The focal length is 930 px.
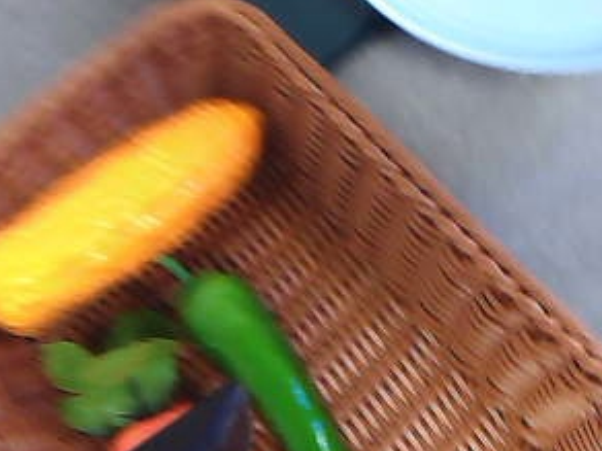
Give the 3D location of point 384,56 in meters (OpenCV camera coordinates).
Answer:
(0.041, -0.084, 0.463)

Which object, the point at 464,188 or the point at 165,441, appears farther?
the point at 464,188

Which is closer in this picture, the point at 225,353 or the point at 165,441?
the point at 165,441

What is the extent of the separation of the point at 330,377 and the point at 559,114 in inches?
6.56

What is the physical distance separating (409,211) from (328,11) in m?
0.140

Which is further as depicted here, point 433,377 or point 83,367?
point 433,377

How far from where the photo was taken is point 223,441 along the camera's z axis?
114mm

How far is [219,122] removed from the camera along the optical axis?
413 mm

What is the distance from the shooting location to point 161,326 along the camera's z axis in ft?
1.314

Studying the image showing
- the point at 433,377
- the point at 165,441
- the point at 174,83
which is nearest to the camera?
the point at 165,441

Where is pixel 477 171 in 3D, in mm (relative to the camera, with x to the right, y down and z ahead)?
(83, -25, 438)

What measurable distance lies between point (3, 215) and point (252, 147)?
10.7cm

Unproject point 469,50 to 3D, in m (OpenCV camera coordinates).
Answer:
(0.072, -0.076, 0.400)

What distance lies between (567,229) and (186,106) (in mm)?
185

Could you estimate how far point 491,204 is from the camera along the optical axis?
431mm

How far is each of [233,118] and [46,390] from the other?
0.135 meters

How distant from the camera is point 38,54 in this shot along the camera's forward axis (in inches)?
19.50

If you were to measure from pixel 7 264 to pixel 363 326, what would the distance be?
0.143 metres

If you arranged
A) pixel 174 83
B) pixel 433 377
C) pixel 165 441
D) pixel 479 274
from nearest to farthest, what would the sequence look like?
1. pixel 165 441
2. pixel 479 274
3. pixel 433 377
4. pixel 174 83

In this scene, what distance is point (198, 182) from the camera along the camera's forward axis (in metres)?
0.405

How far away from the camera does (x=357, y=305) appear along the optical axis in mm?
415

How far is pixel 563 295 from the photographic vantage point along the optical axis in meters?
0.413

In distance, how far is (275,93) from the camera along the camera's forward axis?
0.415m
